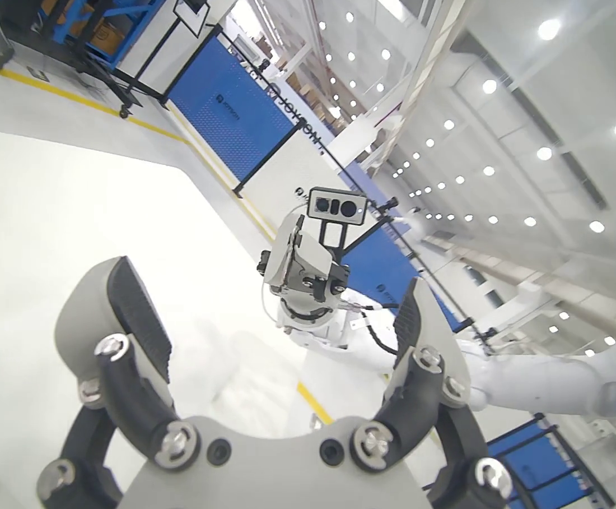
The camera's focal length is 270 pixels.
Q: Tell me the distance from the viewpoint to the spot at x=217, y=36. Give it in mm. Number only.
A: 3029
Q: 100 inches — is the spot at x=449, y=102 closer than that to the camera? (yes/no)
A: no
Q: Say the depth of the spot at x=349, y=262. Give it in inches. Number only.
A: 131
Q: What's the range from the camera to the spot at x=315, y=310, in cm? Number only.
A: 30
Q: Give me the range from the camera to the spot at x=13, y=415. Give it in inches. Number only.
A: 6
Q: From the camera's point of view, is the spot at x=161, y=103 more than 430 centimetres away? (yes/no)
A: no
